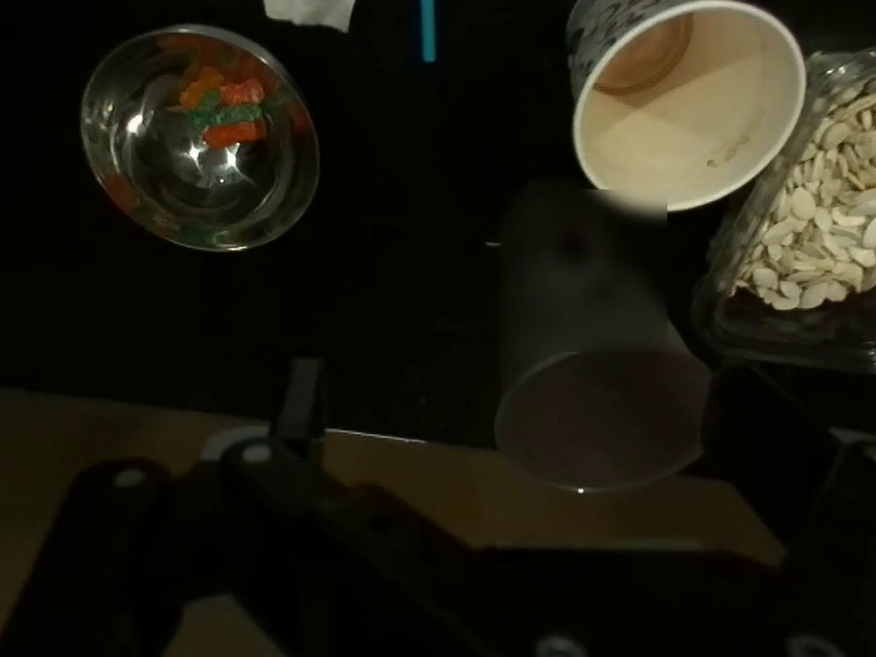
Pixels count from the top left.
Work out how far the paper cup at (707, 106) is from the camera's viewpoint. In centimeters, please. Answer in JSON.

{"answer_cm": 34.3}

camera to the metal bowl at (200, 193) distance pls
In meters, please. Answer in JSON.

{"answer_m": 0.394}

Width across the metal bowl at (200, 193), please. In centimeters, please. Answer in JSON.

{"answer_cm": 11.6}

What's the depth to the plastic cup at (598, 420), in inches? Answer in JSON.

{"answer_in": 12.2}

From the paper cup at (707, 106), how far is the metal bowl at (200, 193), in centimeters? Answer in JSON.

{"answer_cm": 26.5}

